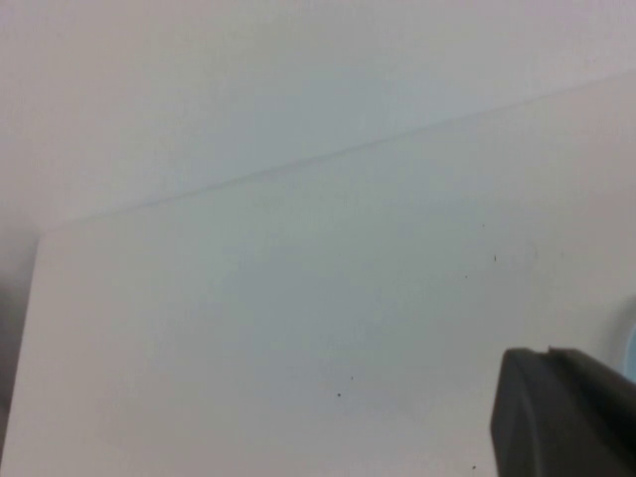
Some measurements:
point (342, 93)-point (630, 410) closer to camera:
point (630, 410)
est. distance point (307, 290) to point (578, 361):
0.34 m
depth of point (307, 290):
0.45 m
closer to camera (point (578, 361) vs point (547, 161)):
point (578, 361)
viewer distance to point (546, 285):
0.42 m
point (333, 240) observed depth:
0.48 m
